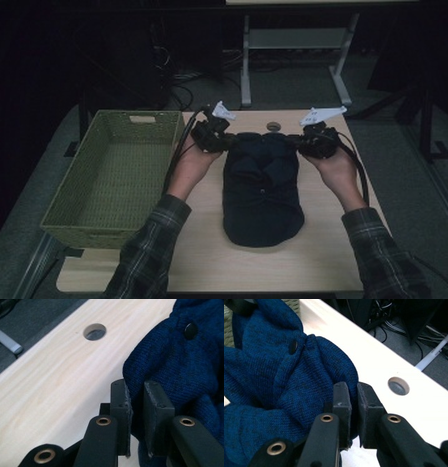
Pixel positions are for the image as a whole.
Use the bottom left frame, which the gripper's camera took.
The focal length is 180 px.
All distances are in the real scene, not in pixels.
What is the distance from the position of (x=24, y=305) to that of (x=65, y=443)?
76.33 inches

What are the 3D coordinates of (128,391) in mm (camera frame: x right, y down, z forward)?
(9, 5, 93)

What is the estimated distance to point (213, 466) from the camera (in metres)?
0.05

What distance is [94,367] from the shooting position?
0.33 metres

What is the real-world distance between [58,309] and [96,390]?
1656 millimetres

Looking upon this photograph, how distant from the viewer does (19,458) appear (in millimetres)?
269

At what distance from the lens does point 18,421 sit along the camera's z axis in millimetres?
299

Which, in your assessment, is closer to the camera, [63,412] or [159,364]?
[159,364]

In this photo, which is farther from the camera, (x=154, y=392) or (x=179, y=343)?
(x=179, y=343)

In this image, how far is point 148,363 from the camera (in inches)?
3.56

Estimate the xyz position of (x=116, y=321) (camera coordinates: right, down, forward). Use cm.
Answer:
(0.9, -13.4, 38.4)

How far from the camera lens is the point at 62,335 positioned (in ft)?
1.27

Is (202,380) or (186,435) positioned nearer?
(186,435)

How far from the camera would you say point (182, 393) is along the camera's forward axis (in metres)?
0.10

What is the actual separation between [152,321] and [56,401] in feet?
0.83

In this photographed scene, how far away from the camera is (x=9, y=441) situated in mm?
284

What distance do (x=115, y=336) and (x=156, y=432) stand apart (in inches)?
12.23
